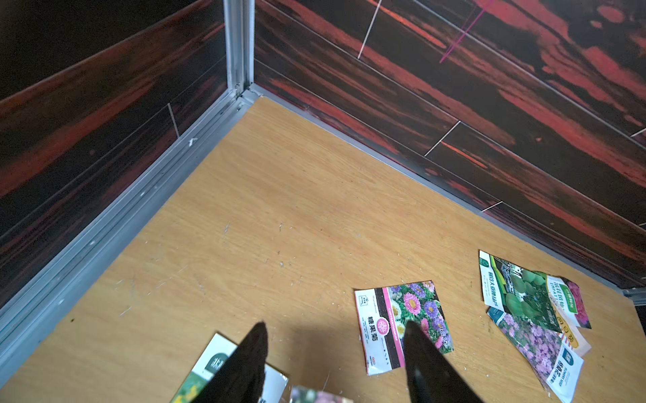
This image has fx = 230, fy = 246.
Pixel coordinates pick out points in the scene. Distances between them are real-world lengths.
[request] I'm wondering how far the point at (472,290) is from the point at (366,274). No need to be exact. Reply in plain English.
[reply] My estimate is 9 inches.
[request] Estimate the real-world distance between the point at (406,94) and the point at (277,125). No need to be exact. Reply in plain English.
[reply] Approximately 11 inches.
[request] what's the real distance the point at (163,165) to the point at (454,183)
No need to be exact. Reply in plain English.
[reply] About 25 inches, straight-line.
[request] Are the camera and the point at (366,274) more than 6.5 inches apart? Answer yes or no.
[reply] yes
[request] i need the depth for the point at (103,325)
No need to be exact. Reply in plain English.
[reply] Maybe 11 inches.
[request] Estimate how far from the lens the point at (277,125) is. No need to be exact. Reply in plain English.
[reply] It's roughly 20 inches from the lens.
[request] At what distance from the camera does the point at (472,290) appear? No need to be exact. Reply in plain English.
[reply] 18 inches.
